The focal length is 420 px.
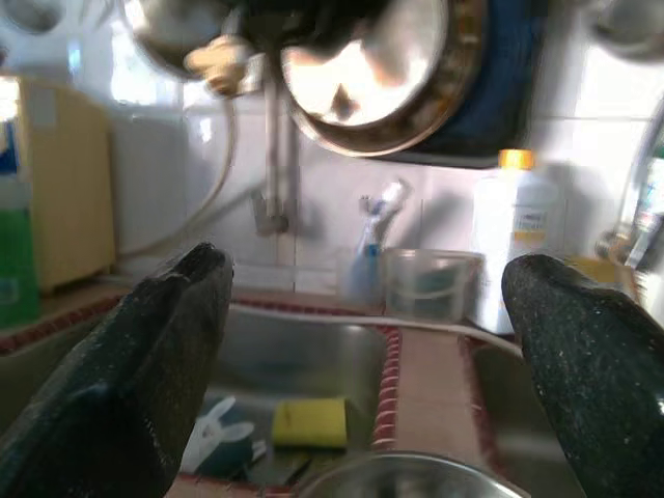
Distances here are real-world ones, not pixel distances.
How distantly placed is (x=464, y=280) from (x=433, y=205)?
135mm

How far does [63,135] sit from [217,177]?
0.208 meters

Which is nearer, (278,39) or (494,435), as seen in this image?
(494,435)

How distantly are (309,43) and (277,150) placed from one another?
15.1 cm

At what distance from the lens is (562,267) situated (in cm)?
8.9

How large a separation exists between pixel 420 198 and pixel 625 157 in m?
0.262

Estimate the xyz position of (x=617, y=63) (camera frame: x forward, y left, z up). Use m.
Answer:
(0.519, -0.362, 0.226)

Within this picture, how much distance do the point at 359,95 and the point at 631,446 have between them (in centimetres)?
49.9

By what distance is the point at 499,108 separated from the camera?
50.4 centimetres

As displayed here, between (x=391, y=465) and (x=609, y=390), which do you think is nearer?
(x=609, y=390)

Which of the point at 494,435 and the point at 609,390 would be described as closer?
the point at 609,390

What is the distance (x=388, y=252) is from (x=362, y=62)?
0.234m

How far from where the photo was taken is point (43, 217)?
52.7cm

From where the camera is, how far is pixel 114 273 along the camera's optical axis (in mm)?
688

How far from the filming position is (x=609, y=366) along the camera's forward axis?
6.5 cm

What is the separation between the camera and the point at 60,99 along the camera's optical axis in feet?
1.799

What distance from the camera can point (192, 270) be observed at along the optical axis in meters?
0.079

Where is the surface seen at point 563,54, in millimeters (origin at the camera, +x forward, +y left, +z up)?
(527, -300, 241)

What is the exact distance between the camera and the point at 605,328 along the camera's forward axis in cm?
6.7

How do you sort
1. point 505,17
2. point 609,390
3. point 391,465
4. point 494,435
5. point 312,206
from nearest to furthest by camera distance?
point 609,390 → point 391,465 → point 494,435 → point 505,17 → point 312,206

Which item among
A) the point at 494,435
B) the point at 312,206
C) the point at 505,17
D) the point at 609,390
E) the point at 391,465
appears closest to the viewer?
the point at 609,390

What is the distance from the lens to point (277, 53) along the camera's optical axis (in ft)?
1.814

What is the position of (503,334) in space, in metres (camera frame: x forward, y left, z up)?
(0.504, -0.212, -0.110)
